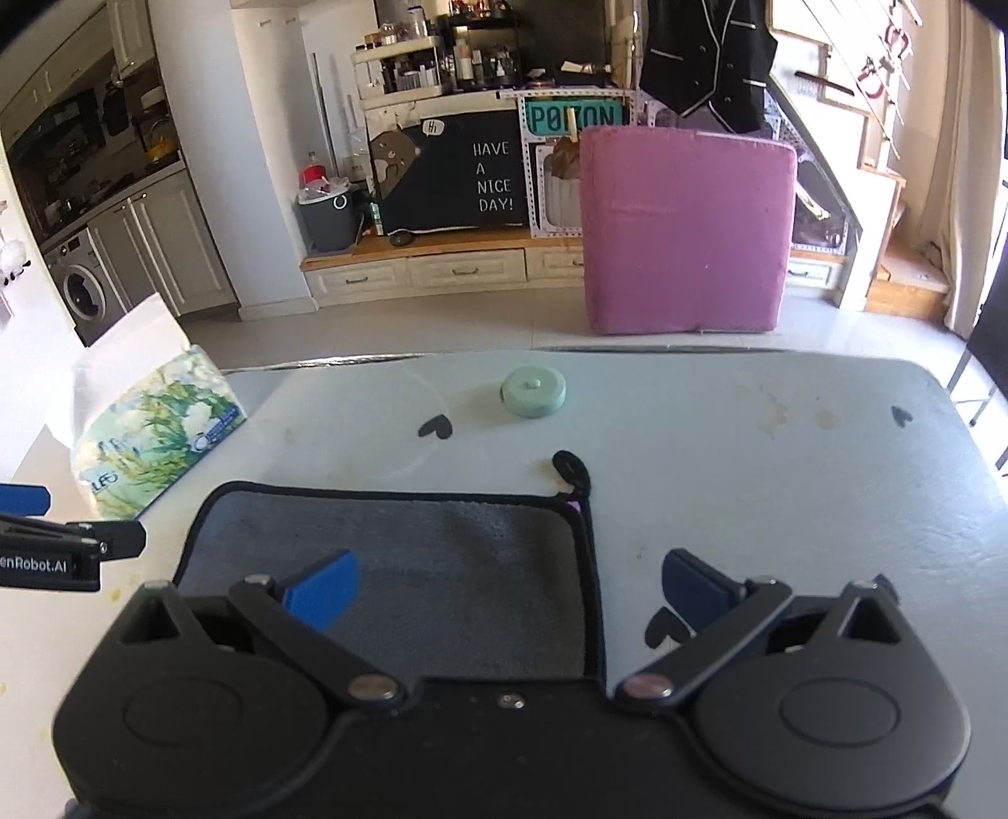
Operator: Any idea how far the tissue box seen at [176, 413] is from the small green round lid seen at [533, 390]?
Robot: about 0.308 meters
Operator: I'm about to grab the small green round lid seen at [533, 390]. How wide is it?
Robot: about 0.050 meters
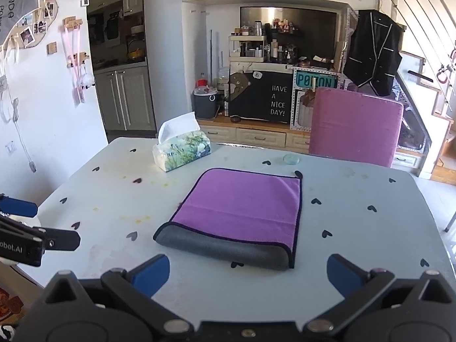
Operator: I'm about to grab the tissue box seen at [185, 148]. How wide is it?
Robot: about 0.092 meters
